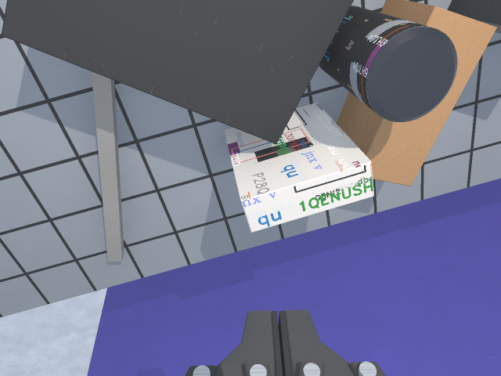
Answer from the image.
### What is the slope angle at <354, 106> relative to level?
about 90 deg

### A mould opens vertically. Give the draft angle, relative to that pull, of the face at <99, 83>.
about 90 deg

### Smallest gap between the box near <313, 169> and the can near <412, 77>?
about 3 cm

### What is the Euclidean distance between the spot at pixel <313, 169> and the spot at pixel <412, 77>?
about 8 cm

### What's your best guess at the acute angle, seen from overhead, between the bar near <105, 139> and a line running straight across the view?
about 83 deg

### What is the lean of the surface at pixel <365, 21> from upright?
about 0 deg

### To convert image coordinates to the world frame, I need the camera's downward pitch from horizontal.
about 58 deg

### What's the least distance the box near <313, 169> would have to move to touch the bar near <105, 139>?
about 9 cm

